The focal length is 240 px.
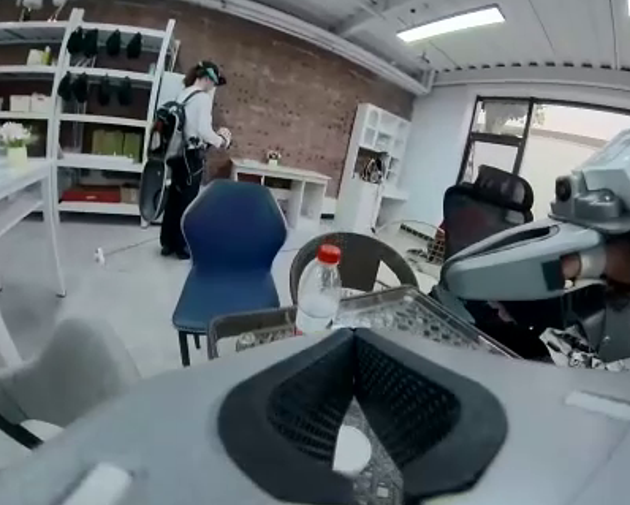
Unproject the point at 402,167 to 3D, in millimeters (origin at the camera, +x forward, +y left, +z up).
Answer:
(4005, -1623, 1576)

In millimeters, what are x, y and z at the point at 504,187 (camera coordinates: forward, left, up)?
(865, -876, 277)

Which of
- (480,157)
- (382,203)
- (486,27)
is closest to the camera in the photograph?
(486,27)

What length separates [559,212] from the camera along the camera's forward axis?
0.13 m

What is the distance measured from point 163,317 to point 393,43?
418.6 cm

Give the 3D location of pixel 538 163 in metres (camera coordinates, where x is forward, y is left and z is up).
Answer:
(2.261, -3.081, 1.122)

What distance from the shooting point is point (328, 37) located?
229.3 cm

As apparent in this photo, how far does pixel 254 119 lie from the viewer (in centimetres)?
283.2

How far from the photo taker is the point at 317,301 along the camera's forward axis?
0.37 m

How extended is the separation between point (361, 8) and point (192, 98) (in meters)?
2.42

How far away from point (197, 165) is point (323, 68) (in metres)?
2.52

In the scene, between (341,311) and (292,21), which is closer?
(341,311)

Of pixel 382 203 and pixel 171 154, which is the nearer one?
pixel 171 154

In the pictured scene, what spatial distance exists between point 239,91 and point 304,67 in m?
0.99

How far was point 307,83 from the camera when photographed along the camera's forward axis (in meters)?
2.85

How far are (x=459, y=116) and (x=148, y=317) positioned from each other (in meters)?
4.48

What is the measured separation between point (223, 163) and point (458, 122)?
3.62 metres

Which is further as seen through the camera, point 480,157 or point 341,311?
point 480,157

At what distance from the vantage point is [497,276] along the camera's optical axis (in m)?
0.11

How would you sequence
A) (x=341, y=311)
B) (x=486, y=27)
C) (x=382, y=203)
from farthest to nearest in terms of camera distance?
(x=382, y=203)
(x=486, y=27)
(x=341, y=311)

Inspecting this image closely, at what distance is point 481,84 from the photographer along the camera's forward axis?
2511 mm

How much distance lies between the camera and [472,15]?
1103 millimetres

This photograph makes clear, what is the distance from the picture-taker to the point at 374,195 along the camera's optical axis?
3.50 m
